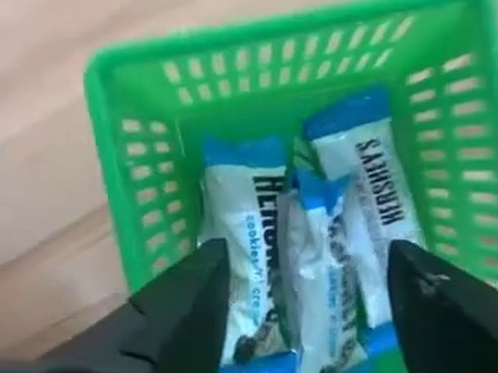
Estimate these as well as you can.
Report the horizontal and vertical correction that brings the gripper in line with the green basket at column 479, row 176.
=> 2.3 inches right, 0.1 inches up
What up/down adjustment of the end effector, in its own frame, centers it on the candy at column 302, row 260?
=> 1.0 inches down
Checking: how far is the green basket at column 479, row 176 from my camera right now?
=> roughly 6.2 inches
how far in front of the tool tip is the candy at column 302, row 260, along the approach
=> roughly 2.0 inches
